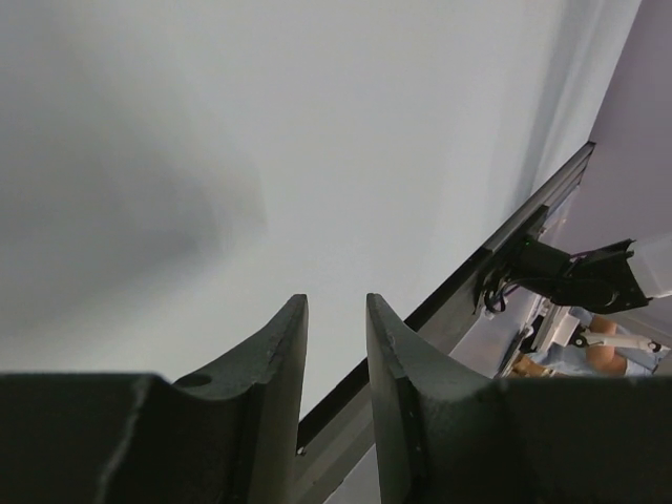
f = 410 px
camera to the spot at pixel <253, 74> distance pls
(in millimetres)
138 mm
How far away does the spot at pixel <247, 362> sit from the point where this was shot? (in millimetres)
84 mm
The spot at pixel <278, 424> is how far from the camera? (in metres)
0.079 m
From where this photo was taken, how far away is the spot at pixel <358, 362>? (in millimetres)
317 mm
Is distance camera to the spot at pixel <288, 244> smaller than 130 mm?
no
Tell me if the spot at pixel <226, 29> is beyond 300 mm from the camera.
no
